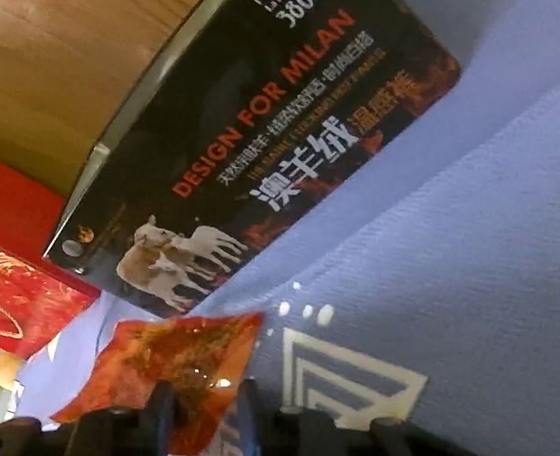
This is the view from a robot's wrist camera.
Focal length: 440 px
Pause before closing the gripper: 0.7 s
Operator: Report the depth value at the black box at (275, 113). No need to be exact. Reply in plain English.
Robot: 165 mm or so.
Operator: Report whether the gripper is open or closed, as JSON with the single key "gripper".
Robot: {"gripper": "open"}
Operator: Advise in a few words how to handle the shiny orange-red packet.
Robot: Grip gently, avoid puncturing it.
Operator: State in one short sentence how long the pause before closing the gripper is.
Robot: The pause before closing the gripper is 0.7 s.
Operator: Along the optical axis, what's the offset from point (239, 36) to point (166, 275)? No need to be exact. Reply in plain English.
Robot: Close to 73 mm.
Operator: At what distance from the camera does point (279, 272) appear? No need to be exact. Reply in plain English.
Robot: Approximately 190 mm.
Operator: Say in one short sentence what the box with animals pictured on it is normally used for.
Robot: It is normally used for packaging and storing a product.
